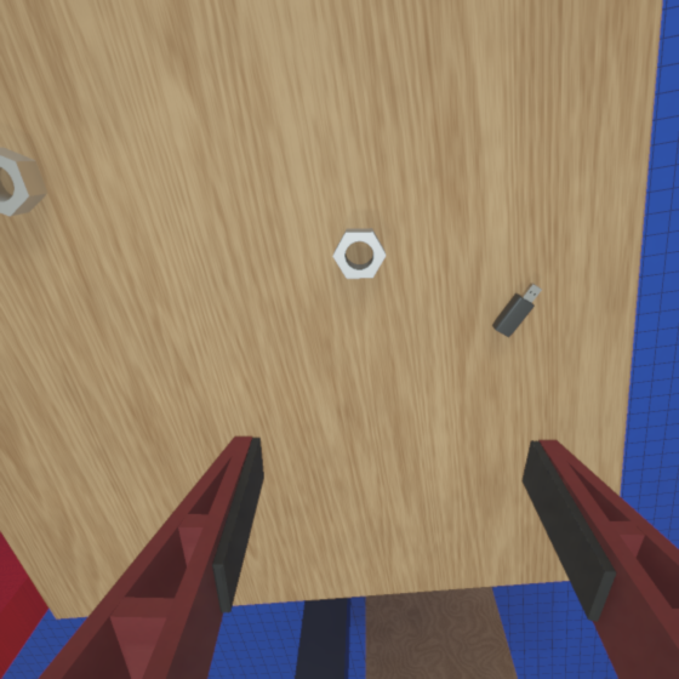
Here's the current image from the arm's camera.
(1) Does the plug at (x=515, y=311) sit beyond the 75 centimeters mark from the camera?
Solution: no
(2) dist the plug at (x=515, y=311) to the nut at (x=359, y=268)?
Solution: Approximately 12.0 centimeters.
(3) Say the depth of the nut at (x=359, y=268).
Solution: About 32.5 centimeters.
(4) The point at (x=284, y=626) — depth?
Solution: Estimated at 171.3 centimeters.
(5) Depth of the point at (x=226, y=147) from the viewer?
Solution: 30.8 centimeters, roughly.
